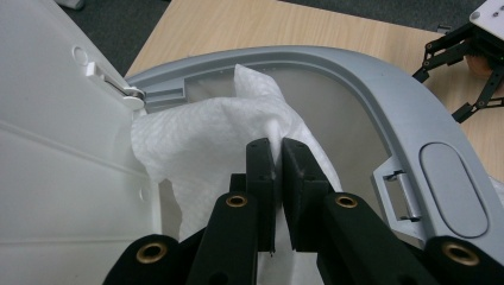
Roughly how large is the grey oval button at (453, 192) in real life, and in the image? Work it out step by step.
Physical size ≈ 4.1 cm
Edge pixels: (433, 144), (472, 236)
Apparent size = √((472 - 433)² + (236 - 144)²) = 100 px
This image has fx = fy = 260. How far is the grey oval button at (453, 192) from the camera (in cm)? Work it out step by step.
Depth = focal length · physical size / apparent size = 260 · 4.1 / 100 = 10.7 cm
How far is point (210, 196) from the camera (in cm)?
16.3
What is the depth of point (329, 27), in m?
0.462
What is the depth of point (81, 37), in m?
0.112
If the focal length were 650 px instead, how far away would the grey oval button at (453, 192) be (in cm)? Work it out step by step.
Depth = focal length · physical size / apparent size = 650 · 4.1 / 100 = 26.6 cm
